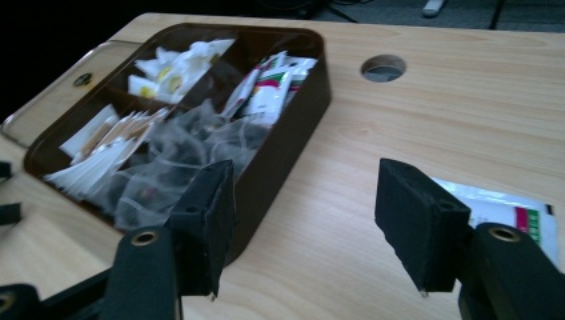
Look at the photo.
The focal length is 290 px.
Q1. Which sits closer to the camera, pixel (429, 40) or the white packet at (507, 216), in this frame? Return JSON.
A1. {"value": "white packet at (507, 216)"}

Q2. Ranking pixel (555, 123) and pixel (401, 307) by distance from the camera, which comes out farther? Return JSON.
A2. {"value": "pixel (555, 123)"}

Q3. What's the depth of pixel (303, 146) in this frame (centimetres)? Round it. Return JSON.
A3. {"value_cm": 28}

